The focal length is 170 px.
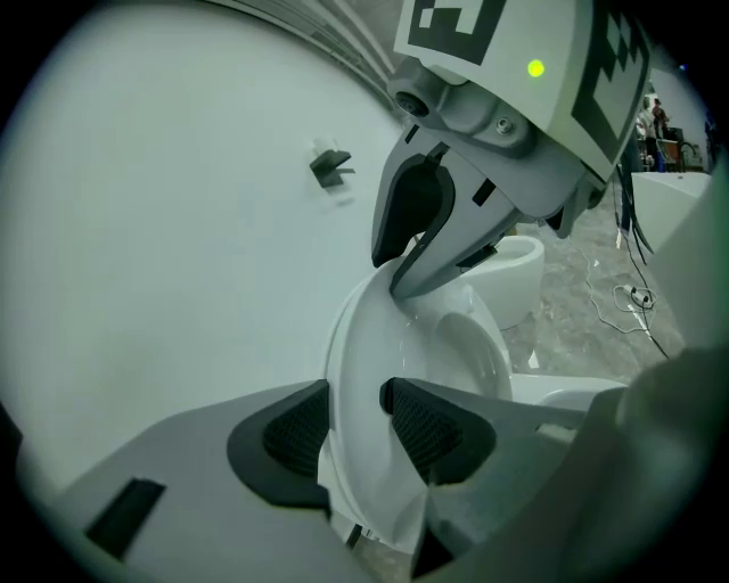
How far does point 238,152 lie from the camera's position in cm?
30.3

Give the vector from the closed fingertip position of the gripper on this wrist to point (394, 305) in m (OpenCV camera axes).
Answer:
(0.015, -0.043, 0.020)

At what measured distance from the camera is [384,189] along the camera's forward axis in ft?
0.398

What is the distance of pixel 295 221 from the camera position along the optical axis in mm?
435

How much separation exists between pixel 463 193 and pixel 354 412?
0.432 ft

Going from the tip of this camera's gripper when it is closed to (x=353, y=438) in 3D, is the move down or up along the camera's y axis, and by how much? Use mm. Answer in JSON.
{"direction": "down", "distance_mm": 34}

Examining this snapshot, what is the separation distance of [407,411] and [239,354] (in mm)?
323

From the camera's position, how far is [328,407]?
90 mm

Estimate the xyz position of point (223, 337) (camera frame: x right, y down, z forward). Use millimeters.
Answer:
(-253, 83, 253)

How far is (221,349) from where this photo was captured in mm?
245

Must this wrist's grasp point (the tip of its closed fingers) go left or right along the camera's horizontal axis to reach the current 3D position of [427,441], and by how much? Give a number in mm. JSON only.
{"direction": "right", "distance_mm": 20}

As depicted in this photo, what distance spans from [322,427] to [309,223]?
504mm

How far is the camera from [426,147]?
8.1 cm

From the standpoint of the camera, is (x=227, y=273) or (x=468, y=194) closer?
(x=468, y=194)

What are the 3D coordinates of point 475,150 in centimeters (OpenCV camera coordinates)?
(5.1, -6.5, 5.7)

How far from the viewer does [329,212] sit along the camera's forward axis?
56.2cm

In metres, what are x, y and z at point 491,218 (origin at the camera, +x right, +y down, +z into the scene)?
(0.054, -0.031, 0.060)

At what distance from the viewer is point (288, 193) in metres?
0.427

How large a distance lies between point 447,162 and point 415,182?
0.033 m

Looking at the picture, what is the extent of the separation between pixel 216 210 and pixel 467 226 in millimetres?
423

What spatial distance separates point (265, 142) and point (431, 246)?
59.9 centimetres

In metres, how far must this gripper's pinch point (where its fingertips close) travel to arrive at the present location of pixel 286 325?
0.316

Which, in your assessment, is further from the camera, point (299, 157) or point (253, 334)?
point (299, 157)

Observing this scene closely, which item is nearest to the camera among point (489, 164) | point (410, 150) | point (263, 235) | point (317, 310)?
point (489, 164)

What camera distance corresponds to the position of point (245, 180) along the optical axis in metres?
0.321

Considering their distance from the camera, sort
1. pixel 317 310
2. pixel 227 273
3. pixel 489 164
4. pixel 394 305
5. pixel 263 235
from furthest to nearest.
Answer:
1. pixel 317 310
2. pixel 263 235
3. pixel 227 273
4. pixel 394 305
5. pixel 489 164

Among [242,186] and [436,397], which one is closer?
[436,397]
